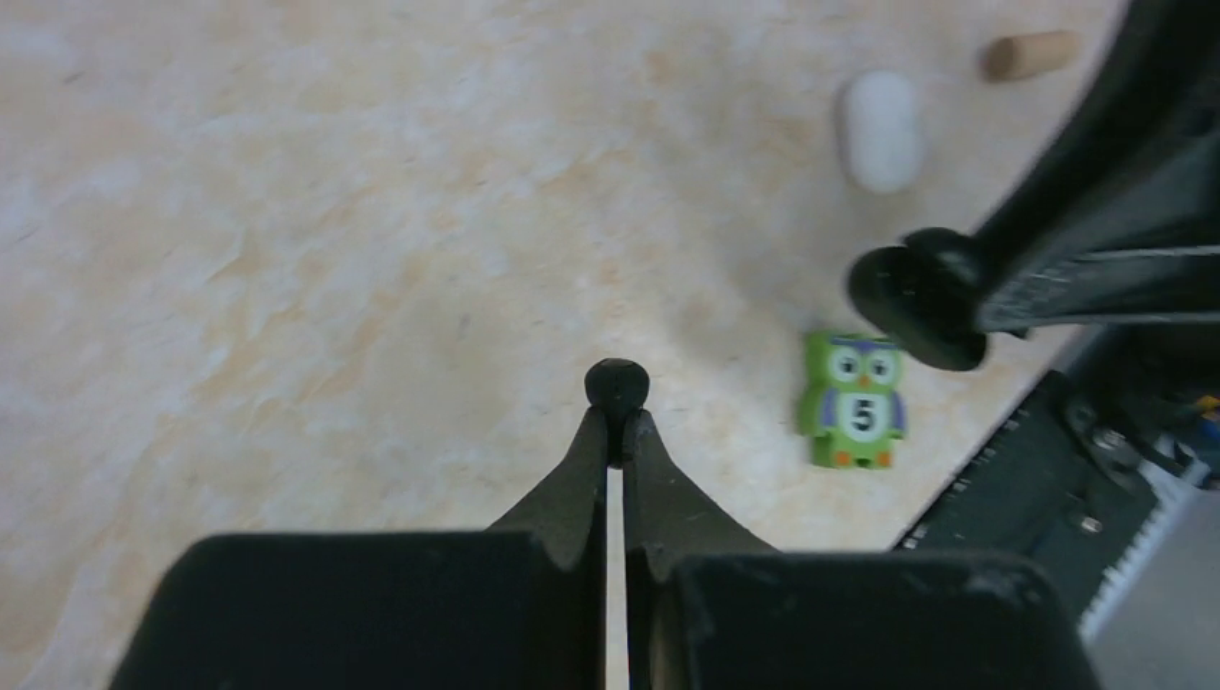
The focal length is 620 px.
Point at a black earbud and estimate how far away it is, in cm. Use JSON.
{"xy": [616, 385], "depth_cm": 14.3}
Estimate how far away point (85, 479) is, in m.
0.232
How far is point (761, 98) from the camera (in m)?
0.336
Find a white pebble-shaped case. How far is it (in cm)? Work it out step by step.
Pixel: (881, 130)
Edges: (879, 70), (885, 192)
Span in the image = √((885 - 879)² + (192 - 70)²) = 122 px
Physical span ≈ 6.7 cm
Depth = focal length × physical span / span in the image = 620 × 6.7 / 122 = 34.0 cm
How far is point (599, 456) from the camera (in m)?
0.111
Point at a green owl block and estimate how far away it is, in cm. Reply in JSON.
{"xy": [853, 400], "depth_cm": 31.4}
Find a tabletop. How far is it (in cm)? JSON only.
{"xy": [288, 216], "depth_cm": 26.1}
